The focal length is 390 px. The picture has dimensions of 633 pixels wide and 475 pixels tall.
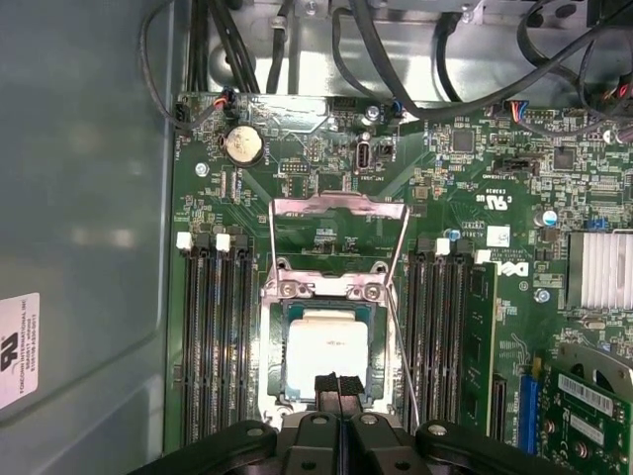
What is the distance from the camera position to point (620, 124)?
0.727 feet

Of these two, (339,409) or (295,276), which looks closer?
(339,409)

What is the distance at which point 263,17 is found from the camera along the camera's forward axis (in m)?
0.236

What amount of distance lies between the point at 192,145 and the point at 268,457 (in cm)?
17.2

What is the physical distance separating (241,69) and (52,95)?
12.8 cm

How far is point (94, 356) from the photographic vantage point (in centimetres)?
15.2

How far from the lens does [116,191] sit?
16.4 cm

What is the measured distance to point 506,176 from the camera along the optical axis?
222 millimetres

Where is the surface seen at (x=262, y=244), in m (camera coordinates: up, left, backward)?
(-0.001, 0.030, -0.222)

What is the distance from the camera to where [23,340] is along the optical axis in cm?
11.4

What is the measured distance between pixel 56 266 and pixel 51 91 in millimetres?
56

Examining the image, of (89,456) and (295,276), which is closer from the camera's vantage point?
(89,456)

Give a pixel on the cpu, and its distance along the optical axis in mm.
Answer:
(325,341), 214 mm

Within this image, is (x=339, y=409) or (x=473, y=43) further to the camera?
(x=473, y=43)

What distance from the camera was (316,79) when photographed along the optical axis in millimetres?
235

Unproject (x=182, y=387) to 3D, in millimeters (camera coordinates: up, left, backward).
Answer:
(-81, 75, -219)

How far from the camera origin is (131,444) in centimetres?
19.2
